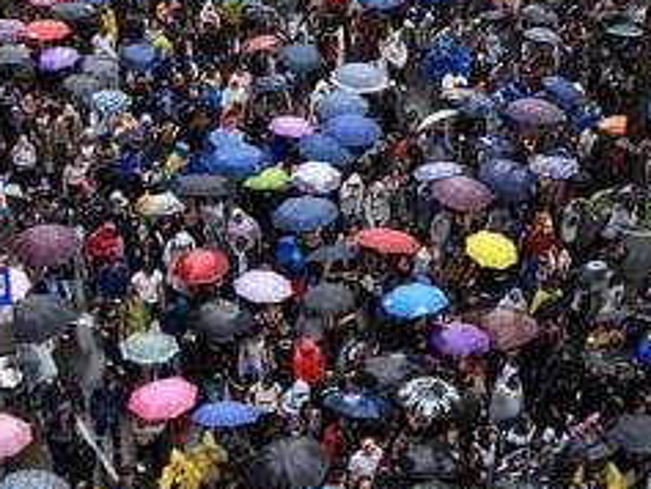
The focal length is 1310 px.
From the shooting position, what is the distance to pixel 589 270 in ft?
59.2

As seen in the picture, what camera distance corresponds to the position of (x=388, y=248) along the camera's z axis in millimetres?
18004

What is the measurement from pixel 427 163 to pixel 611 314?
507 cm

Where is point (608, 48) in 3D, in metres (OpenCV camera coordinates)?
(5.68, -3.96, 25.90)

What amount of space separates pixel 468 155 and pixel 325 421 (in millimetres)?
7232

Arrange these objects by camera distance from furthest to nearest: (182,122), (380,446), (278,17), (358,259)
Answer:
(278,17)
(182,122)
(358,259)
(380,446)

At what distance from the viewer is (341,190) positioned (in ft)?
65.2

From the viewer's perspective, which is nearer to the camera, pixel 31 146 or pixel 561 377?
pixel 561 377

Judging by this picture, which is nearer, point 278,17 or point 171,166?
point 171,166

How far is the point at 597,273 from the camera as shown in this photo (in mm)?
17968

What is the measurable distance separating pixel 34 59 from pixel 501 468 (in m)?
12.9

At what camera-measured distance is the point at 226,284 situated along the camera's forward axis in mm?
18790

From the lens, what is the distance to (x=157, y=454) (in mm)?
15977

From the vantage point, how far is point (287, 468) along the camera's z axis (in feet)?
44.1

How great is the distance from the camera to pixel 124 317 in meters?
17.0

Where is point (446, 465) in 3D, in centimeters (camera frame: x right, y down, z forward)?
(130, 236, 1414)

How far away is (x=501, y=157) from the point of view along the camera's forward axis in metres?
20.4

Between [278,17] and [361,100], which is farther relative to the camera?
[278,17]

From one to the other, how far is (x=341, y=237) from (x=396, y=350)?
2422 millimetres

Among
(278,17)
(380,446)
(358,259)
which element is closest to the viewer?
(380,446)

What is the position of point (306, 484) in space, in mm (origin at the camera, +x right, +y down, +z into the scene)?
(-168, 2380, 13362)

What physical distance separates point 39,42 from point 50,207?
5.79m

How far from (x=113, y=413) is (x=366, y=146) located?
6349mm
